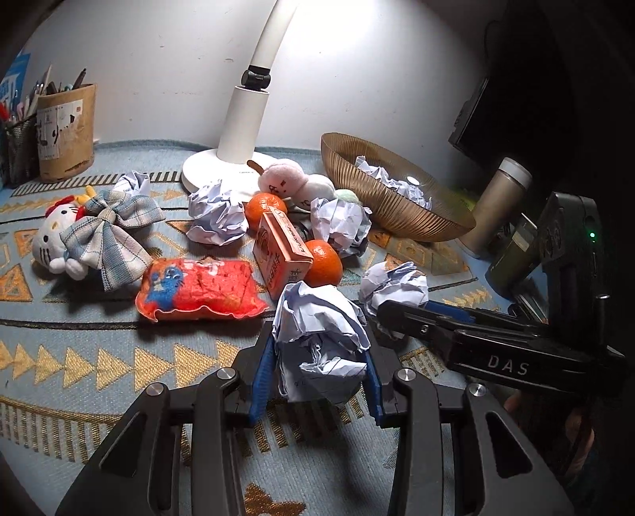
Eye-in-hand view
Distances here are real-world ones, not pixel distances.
the point at [356, 321]–the point at [281, 271] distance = 7.3 cm
the point at [324, 277]–the point at [284, 215] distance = 5.7 cm
the point at [281, 315]–the point at [306, 333] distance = 1.5 cm
the point at [306, 333] camera distance = 10.1 cm
farther from camera (the point at [284, 215] vs the point at [281, 315]) = The point at [284, 215]
the point at [324, 277] camera range = 17.8 cm
further back: the point at [281, 271] or the point at [356, 321] = The point at [281, 271]
